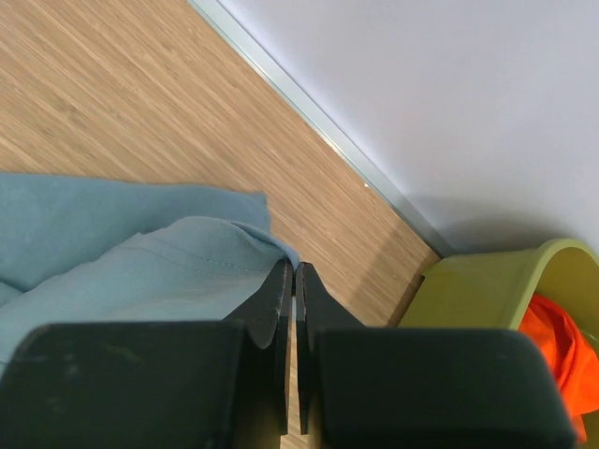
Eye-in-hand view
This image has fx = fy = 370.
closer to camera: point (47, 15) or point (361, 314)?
point (47, 15)
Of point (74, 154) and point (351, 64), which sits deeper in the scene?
point (351, 64)
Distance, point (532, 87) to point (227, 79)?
around 11.0 in
